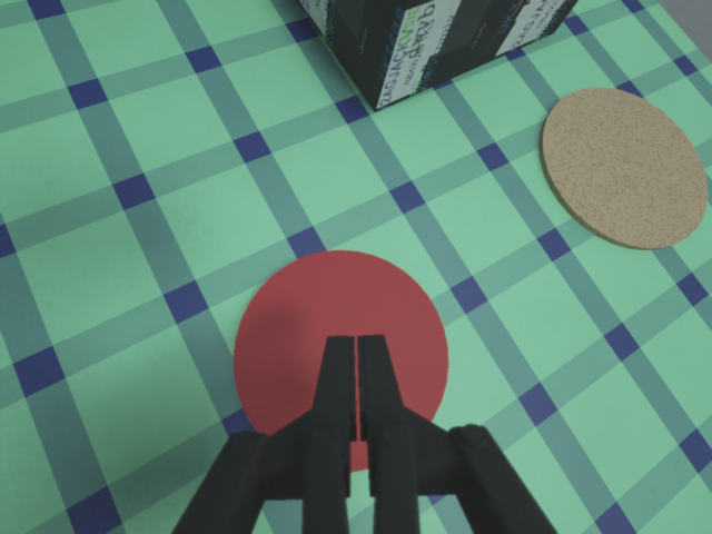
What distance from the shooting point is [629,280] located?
0.644 ft

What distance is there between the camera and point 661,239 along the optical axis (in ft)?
0.663

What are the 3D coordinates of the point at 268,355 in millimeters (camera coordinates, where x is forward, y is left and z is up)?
(154, 36, -37)

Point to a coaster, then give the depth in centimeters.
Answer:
(335, 307), 16.4 centimeters

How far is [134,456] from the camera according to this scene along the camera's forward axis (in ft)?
0.459

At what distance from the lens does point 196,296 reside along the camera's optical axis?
0.160m

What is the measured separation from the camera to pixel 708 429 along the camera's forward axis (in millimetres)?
179

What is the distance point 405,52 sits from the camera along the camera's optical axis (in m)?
0.169

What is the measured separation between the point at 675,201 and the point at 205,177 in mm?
256

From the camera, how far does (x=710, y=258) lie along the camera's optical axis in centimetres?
20.9

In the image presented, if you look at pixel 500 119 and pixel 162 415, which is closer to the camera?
pixel 162 415

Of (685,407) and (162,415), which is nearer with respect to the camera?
(162,415)

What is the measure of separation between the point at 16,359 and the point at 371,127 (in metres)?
0.186

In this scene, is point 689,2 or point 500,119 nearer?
point 500,119

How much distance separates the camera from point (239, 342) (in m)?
0.154

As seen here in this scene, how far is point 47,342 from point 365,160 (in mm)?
159

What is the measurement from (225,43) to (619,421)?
0.273 m

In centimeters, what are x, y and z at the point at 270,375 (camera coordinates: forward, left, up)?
(15.2, 3.5, -4.4)
